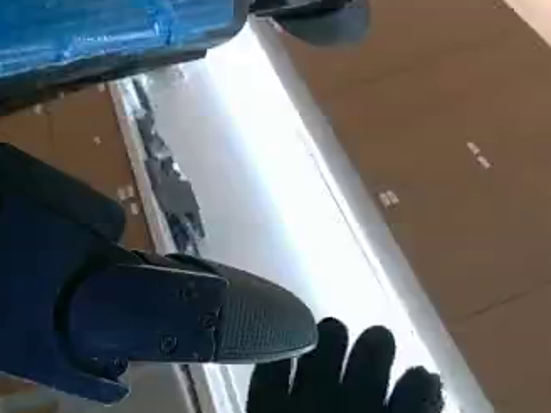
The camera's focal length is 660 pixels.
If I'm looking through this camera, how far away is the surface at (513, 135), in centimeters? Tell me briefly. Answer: The camera is separated from the surface at (513, 135) by 236.5cm.
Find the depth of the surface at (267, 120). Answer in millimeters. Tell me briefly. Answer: In this image, the depth of the surface at (267, 120) is roughly 2902mm.
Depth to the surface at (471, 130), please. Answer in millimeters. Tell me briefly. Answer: The depth of the surface at (471, 130) is 2410mm.
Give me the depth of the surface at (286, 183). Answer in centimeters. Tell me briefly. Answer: In camera coordinates, the surface at (286, 183) has a depth of 266.6cm.
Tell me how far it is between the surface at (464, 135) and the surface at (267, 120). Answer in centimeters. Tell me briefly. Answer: The Euclidean distance from the surface at (464, 135) to the surface at (267, 120) measures 88.4cm.
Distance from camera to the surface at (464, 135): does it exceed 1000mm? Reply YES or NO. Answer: YES.
